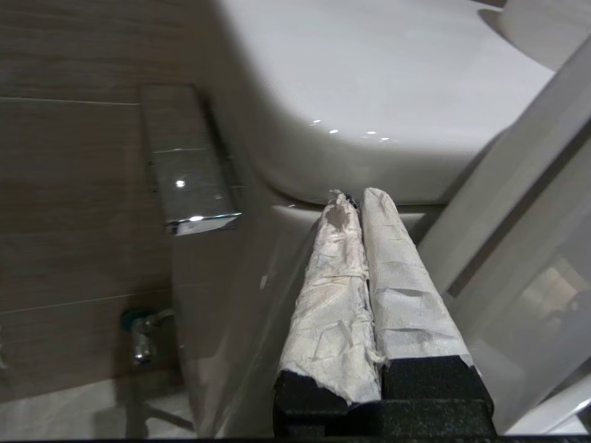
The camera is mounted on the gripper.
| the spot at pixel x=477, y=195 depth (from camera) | 11 centimetres |
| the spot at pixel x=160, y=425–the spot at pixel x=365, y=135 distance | 78 centimetres |
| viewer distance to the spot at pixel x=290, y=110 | 11 centimetres |
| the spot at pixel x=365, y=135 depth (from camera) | 11 centimetres |
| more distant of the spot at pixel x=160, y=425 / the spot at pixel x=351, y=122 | The spot at pixel x=160, y=425 |
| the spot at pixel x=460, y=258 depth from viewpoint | 12 centimetres |
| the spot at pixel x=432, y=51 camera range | 17 centimetres |
